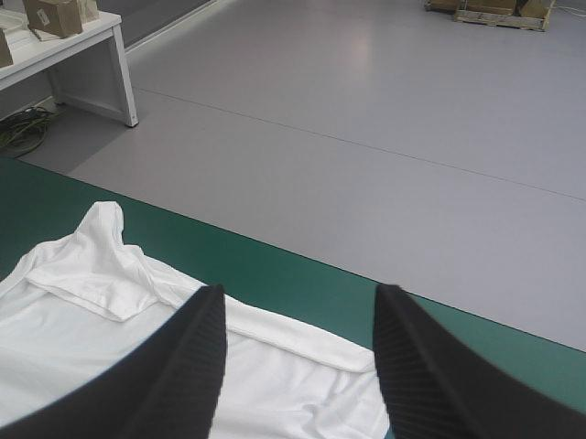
**Question:** If I'm looking through this camera, how far away is the spot at pixel (133, 111), in m? Round it.
**Answer:** 2.6 m

**Question:** Is the spot at pixel (243, 157) more remote from the camera than the spot at pixel (534, 279)? Answer yes or no.
**Answer:** yes

**Question:** How much distance separates the camera from the spot at pixel (337, 415), in m? Round it.
**Answer:** 0.6 m

**Question:** What's the depth of the spot at pixel (258, 143) in this frame, in m? Round it.
**Answer:** 2.5 m

**Question:** The spot at pixel (109, 273) and the spot at pixel (462, 174): which is further from the camera?
**Answer:** the spot at pixel (462, 174)

